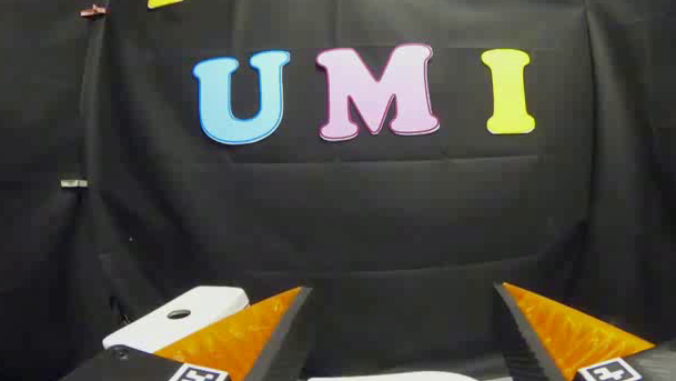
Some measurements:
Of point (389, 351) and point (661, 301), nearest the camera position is point (661, 301).
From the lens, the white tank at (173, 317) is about 23 inches away.
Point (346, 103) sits 40 inches from the camera.
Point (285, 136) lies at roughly 41 inches from the camera.
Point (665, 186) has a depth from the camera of 26 inches.
